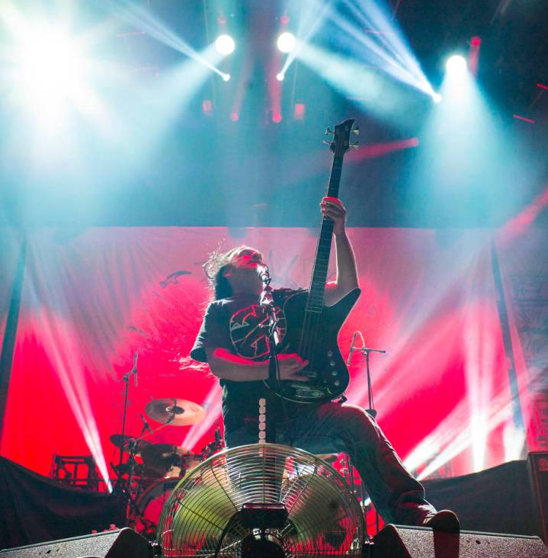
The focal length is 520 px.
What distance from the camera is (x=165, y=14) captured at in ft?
16.2

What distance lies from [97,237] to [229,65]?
2.86 m

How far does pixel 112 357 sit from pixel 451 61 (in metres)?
4.99

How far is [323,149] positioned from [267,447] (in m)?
5.49

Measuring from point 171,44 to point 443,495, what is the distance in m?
4.78

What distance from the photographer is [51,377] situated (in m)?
5.98

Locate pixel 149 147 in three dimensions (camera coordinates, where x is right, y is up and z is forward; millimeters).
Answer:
(-1540, 1619, 6381)

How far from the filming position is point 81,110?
5.93 m

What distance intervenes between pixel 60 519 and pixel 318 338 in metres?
2.79

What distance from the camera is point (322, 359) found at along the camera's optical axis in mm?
2179

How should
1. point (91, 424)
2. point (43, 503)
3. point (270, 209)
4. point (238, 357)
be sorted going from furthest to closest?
point (270, 209) > point (91, 424) > point (43, 503) > point (238, 357)

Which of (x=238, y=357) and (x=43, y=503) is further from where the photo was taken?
(x=43, y=503)

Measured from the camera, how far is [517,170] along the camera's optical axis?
651 cm

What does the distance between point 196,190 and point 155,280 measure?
4.36 ft

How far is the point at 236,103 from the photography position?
19.0 ft

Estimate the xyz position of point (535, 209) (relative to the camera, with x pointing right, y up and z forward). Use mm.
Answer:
(3483, 928, 6870)

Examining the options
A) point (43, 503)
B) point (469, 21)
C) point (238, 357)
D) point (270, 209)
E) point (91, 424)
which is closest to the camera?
point (238, 357)

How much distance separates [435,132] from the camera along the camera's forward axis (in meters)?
6.16

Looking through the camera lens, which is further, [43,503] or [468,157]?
[468,157]

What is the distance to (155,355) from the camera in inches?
241

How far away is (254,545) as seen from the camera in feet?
4.15

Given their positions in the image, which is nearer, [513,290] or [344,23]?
[344,23]

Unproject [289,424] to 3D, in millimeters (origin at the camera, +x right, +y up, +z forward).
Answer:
(60, -575, 2018)
